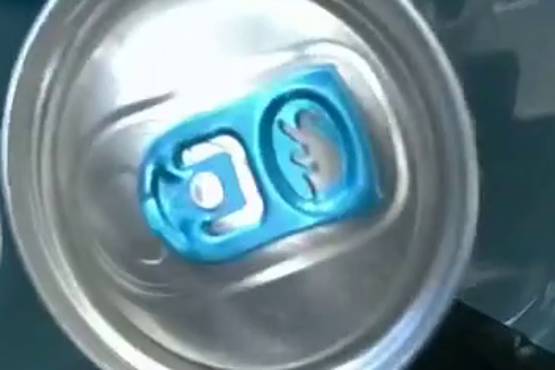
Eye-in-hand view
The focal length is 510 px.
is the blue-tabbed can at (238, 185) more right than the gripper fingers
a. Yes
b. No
b
